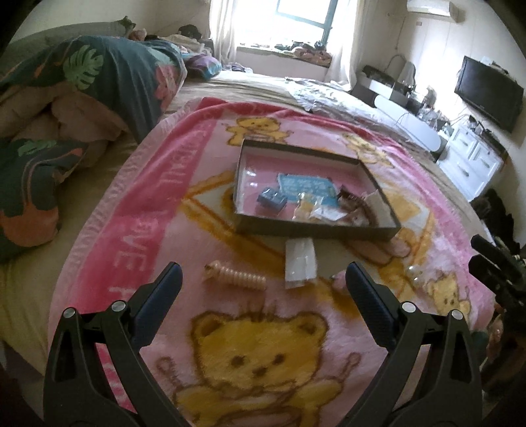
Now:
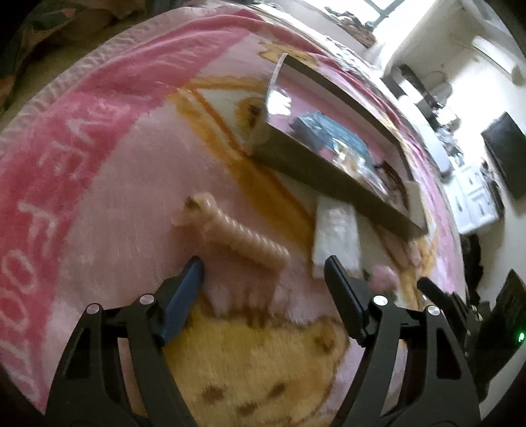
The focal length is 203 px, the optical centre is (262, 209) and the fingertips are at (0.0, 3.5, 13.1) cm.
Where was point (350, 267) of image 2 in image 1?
[311, 278]
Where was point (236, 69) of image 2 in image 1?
[215, 168]
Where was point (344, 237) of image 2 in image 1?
[305, 261]
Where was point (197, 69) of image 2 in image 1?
[189, 179]
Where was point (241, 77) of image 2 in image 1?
[219, 173]
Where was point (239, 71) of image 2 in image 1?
[217, 168]
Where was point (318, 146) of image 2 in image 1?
[280, 207]
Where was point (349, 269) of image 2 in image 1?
[310, 280]
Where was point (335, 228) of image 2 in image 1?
[298, 257]
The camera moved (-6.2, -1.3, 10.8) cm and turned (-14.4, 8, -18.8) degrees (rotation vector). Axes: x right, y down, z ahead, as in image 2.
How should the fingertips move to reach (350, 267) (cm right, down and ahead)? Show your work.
In image 1: (311, 278)
Lens distortion: too large to triangulate
Depth by eye ≈ 14.1 cm
Right of the camera ≈ 6.8 cm
Down from the camera ≈ 4.5 cm
From the fingertips = (right, down, depth) - fingertips = (6.8, 4.5, 14.1) - (0.0, 3.5, 13.1) = (6.8, 1.0, 1.0) cm
Is that point where the fingertips would close? no
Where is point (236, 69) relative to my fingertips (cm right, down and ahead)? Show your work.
In image 1: (215, 168)
Lens distortion: too large to triangulate
Depth by eye ≈ 23.5 cm
Right of the camera ≈ -3.7 cm
Down from the camera ≈ -19.7 cm
From the fingertips = (right, down, depth) - fingertips = (-3.7, -19.7, 23.5) - (0.0, 3.5, 13.1) = (-3.7, -23.2, 10.4) cm
Is that point where the fingertips would close? no
